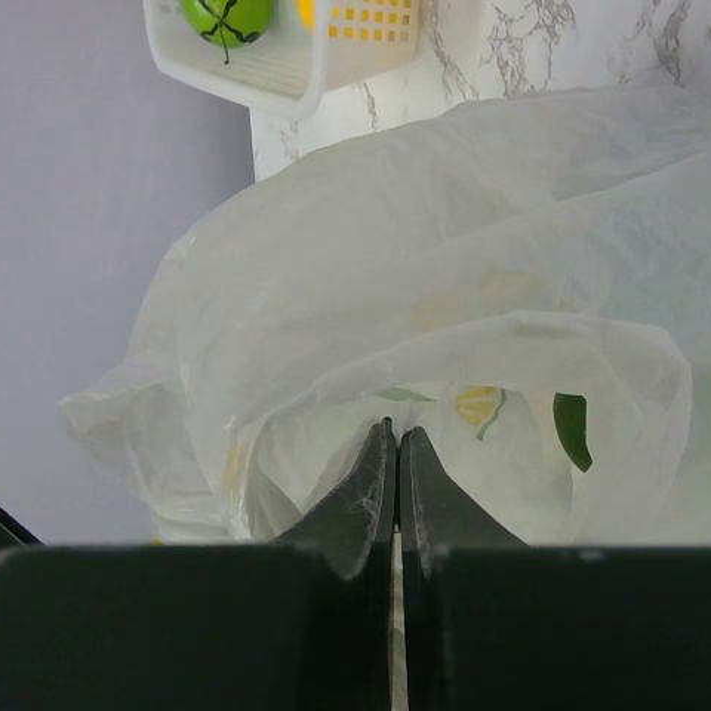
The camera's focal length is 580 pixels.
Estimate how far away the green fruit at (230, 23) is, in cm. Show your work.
Actual size ≈ 6.9 cm
Edges: (190, 23), (267, 23)
Size in pixels = 267 − 190 = 77 px
Distance from the camera = focal length × actual size / size in pixels = 580 × 6.9 / 77 = 52.0 cm
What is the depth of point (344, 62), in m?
0.362
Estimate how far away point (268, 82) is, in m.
0.435
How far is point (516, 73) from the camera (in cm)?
35.8
